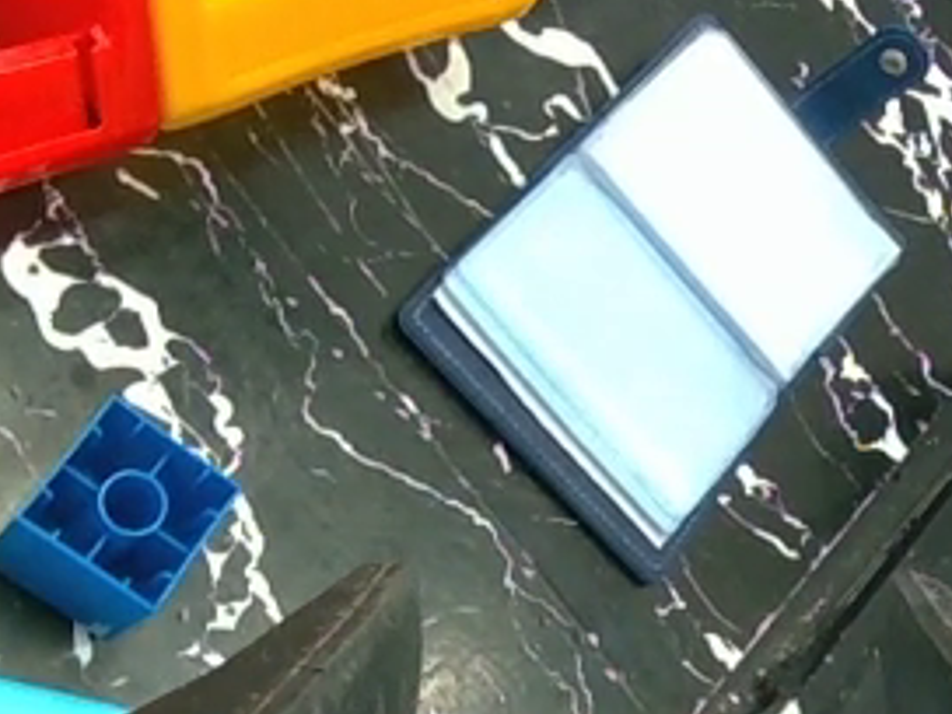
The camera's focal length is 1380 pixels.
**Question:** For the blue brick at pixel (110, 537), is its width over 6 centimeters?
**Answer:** no

